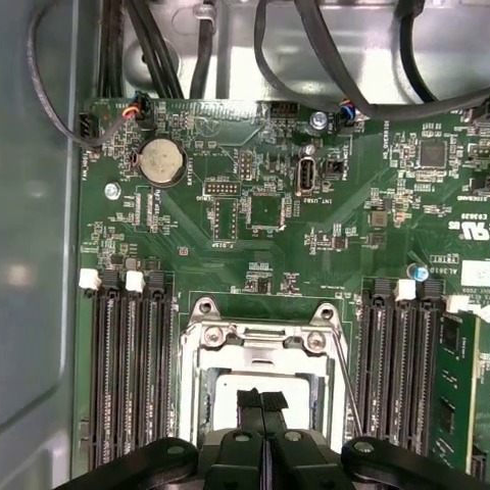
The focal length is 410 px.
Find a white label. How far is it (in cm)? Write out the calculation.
Location: (475, 271)
Endpoints: (476, 260), (476, 286)
Size in the image = 286 − 260 = 26 px
Physical size ≈ 1.2 cm
Distance from the camera = focal length × physical size ÷ size in the image = 410 × 1.2 ÷ 26 = 18.9 cm
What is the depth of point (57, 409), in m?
0.183
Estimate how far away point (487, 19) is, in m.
0.192
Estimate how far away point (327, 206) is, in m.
0.185
